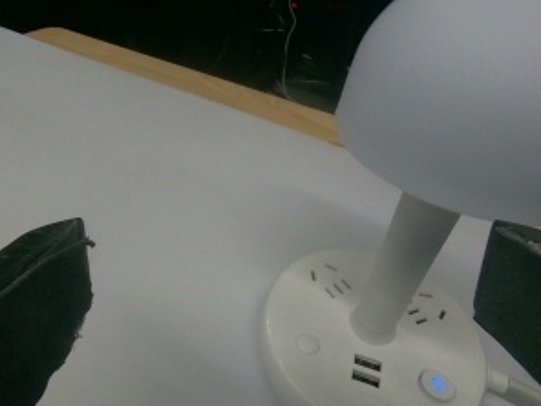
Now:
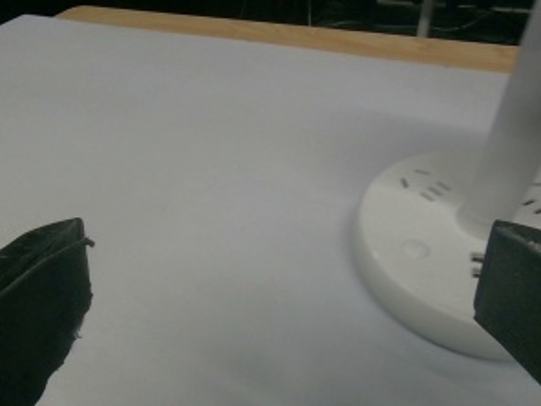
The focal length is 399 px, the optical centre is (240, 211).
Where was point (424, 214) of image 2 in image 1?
[323, 310]
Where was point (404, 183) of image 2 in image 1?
[313, 276]
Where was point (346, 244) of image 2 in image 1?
[255, 323]
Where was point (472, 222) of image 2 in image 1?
[360, 325]
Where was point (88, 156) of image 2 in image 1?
[28, 191]
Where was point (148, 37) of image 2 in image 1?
[116, 77]
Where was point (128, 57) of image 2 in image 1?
[91, 94]
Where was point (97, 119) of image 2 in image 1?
[46, 153]
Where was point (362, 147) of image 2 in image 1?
[290, 227]
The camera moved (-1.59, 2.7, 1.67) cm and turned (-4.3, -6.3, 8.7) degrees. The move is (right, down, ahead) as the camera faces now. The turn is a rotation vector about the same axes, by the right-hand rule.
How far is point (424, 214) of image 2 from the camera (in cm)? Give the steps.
In image 1: (323, 310)
Lens distortion: small
Corrected for the turn = (323, 310) rotated by (4.3, 6.3, -8.7) degrees = (380, 264)
Shift in y = 264 - 214 = 50 px
Pixels from centre = 264 - 211 = 53 px
Depth = (focal length · move down - pixels from centre · move ahead) / shift = (399 · 2.7 - 53 · 1.67) / 50 = (1077.3 - 88.51) / 50 = 988.79 / 50 = 19.8 cm
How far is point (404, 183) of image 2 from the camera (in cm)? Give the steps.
In image 1: (313, 276)
Lens distortion: small
Corrected for the turn = (313, 276) rotated by (4.3, 6.3, -8.7) degrees = (365, 232)
Shift in y = 232 - 183 = 49 px
Pixels from centre = 232 - 211 = 21 px
Depth = (focal length · move down - pixels from centre · move ahead) / shift = (399 · 2.7 - 21 · 1.67) / 49 = (1077.3 - 35.07) / 49 = 1042.23 / 49 = 21.3 cm
